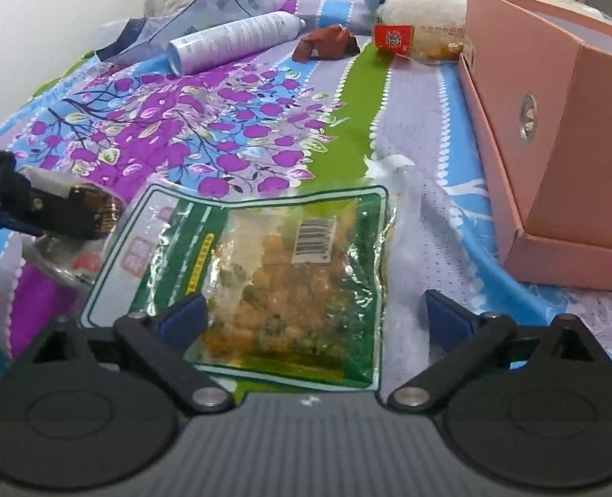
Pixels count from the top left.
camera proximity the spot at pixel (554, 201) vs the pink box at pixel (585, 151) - the pink box at pixel (585, 151)
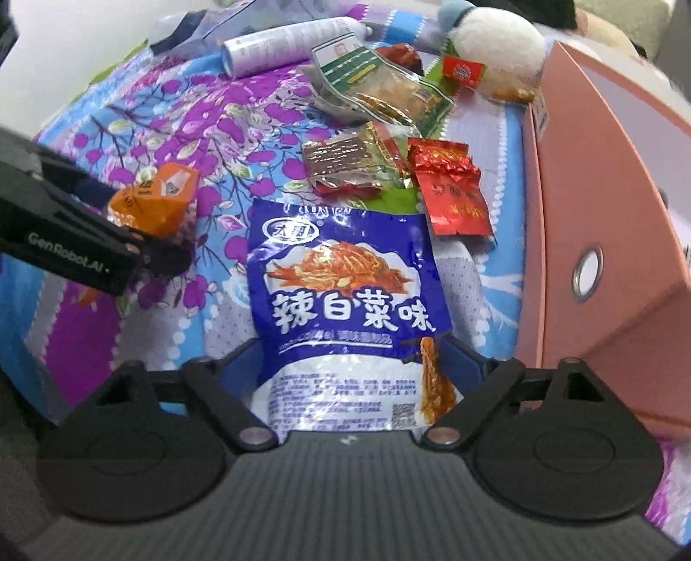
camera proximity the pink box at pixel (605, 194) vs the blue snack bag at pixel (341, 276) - the pink box
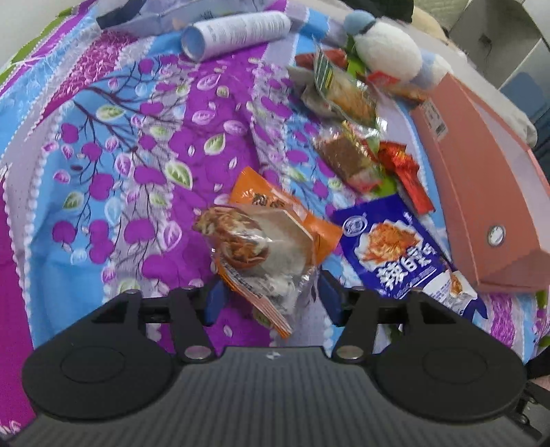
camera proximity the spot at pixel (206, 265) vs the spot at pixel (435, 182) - the spot at pixel (206, 265)
